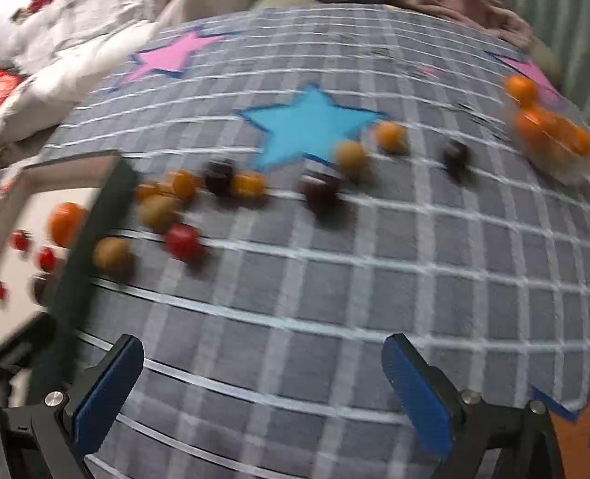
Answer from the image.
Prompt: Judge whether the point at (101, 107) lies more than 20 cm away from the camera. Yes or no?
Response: Yes.

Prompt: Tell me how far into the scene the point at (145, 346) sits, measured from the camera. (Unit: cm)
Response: 15.0

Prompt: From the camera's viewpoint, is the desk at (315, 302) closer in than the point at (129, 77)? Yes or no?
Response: Yes.

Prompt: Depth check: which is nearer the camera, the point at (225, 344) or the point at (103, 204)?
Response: point at (225, 344)

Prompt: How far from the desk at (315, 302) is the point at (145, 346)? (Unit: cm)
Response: 10.8

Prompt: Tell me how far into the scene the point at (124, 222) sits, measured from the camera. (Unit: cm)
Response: 19.9

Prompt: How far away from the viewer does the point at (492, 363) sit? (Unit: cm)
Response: 12.5

